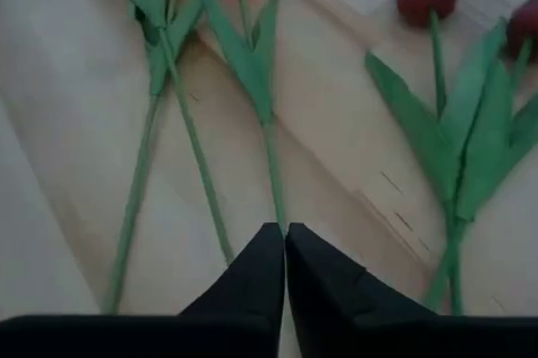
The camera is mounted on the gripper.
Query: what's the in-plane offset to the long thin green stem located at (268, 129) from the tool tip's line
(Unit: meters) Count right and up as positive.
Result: [+0.000, +0.003]
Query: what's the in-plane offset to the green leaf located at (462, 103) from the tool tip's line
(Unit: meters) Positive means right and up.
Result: [+0.100, +0.021]
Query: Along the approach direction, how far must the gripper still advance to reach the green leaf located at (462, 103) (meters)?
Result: 0.099
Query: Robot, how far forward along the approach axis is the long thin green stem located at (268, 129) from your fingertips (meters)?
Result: 0.115
